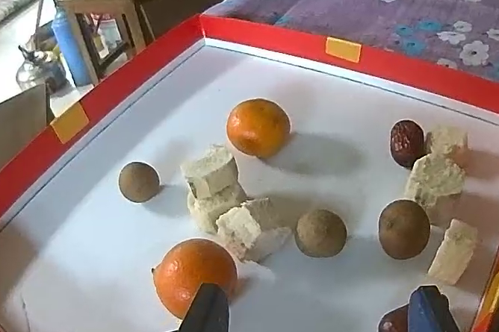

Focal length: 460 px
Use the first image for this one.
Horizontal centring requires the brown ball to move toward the left.
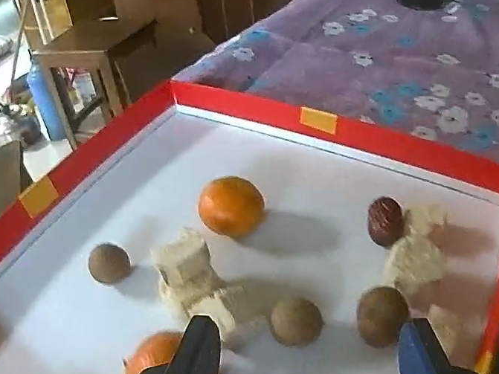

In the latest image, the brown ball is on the right.
